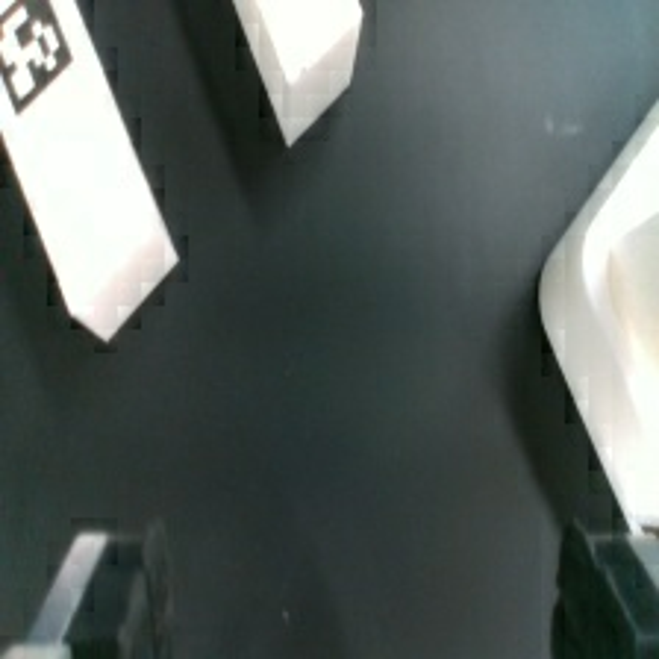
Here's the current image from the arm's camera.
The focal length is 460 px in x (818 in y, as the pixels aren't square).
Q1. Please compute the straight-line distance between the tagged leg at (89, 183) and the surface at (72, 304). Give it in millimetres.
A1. Approximately 22 mm.

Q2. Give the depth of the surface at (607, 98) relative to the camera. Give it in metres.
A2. Approximately 0.203 m.

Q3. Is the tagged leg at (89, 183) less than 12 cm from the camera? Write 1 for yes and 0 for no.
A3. 0

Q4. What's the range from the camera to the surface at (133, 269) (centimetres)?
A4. Approximately 15.5 cm.

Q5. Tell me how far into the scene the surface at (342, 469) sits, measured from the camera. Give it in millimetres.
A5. Approximately 175 mm.

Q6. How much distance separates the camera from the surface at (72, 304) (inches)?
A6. Approximately 5.7 in.

